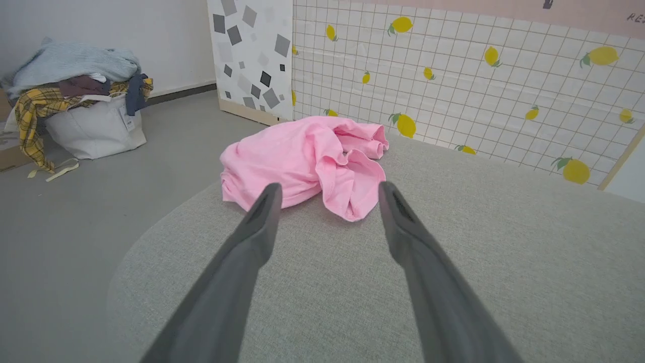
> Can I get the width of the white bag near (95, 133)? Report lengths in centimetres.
21.2 cm
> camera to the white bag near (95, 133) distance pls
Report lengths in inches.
38.3 in
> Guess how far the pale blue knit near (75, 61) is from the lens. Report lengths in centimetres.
86.4 cm
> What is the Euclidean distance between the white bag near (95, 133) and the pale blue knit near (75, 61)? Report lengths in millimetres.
277 mm
